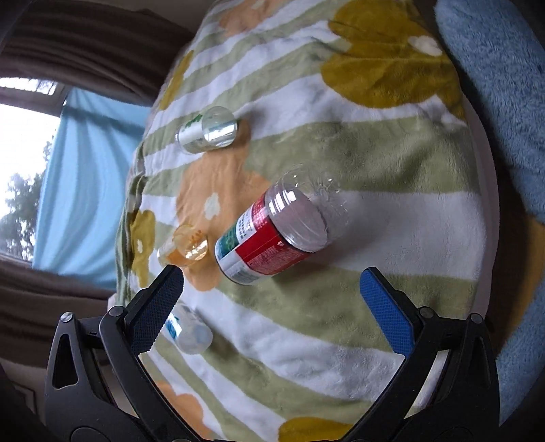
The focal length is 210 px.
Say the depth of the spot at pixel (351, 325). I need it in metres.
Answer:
0.150 metres
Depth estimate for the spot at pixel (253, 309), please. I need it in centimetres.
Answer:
22.4 centimetres
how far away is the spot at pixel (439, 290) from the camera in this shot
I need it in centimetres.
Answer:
11.5 centimetres
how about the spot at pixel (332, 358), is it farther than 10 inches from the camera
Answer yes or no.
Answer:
no
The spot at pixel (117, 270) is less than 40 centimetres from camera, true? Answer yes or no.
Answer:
no
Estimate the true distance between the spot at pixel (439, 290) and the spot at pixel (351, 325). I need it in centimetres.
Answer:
8.0 centimetres
